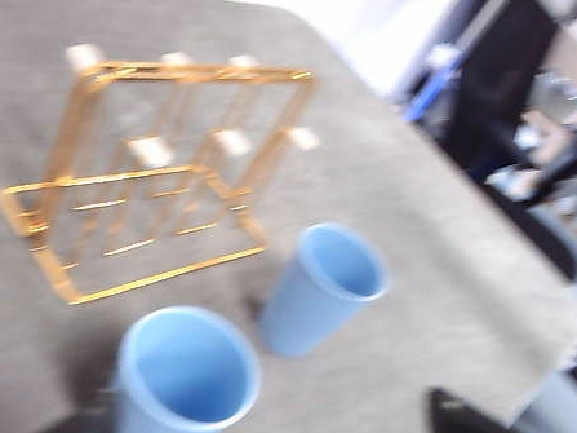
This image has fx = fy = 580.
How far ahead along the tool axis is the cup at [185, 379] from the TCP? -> Approximately 9.5in.
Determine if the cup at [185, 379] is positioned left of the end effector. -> yep
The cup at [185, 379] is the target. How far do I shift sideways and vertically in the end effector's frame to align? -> 2.4in to the left, 5.0in down.
